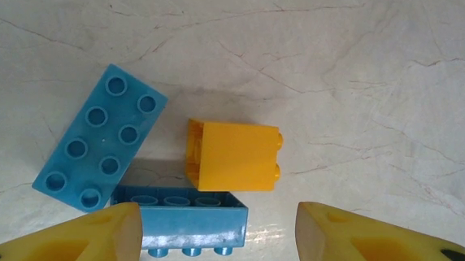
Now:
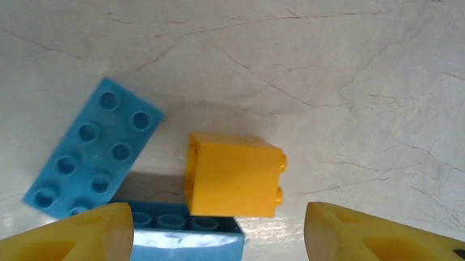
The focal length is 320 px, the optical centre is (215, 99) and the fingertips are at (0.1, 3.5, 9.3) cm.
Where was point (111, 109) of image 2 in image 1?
[119, 93]
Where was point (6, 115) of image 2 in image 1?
[10, 104]
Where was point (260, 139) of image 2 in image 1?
[256, 122]
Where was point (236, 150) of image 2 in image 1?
[238, 129]
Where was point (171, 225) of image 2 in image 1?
[176, 204]
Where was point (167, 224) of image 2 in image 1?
[173, 204]
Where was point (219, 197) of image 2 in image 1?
[223, 175]
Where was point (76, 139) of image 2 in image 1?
[84, 123]
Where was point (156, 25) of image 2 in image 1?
[154, 17]
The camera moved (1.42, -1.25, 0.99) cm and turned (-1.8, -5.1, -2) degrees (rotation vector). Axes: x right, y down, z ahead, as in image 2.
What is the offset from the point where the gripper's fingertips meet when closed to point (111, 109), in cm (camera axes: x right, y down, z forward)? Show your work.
Same point in image 1: (119, 93)
Lens distortion: small
Corrected for the turn = (119, 93) rotated by (1.8, 5.1, 2) degrees = (150, 80)
Disparity in x = 150 − 111 = 39 px
Pixels from centre = 150 − 215 = -65 px
Depth = (focal length × move right − pixels from centre × move ahead) / disparity = (320 × 1.42 − (-65) × 0.99) / 39 = (454.4 − (-64.35)) / 39 = 518.75 / 39 = 13.3 cm
Right of the camera = (x − centre x) × depth / focal length = (111 − 215) × 13.3 / 320 = -4.3 cm
Down from the camera = (y − centre y) × depth / focal length = (109 − 99) × 13.3 / 320 = 0.4 cm
Offset = (right, down, depth) − fingertips = (-4.3, 0.4, 13.3) − (0.1, 3.5, 9.3) = (-4.4, -3.1, 4.0) cm
Between the fingers? no
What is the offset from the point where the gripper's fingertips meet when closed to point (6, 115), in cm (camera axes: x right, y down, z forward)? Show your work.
Same point in image 1: (10, 104)
Lens distortion: small
Corrected for the turn = (10, 104) rotated by (1.8, 5.1, 2) degrees = (48, 88)
Disparity in x = 48 − 6 = 42 px
Pixels from centre = 48 − 215 = -167 px
Depth = (focal length × move right − pixels from centre × move ahead) / disparity = (320 × 1.42 − (-167) × 0.99) / 42 = (454.4 − (-165.33)) / 42 = 619.73 / 42 = 14.8 cm
Right of the camera = (x − centre x) × depth / focal length = (6 − 215) × 14.8 / 320 = -9.7 cm
Down from the camera = (y − centre y) × depth / focal length = (115 − 99) × 14.8 / 320 = 0.7 cm
Offset = (right, down, depth) − fingertips = (-9.7, 0.7, 14.8) − (0.1, 3.5, 9.3) = (-9.8, -2.8, 5.5) cm
Between the fingers? no
